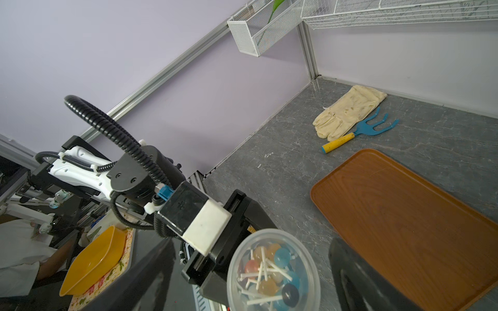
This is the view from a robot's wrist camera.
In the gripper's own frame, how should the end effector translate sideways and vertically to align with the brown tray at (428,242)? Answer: right: 33.9 cm, then down: 20.8 cm
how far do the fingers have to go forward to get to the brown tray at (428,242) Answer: 16.7 cm
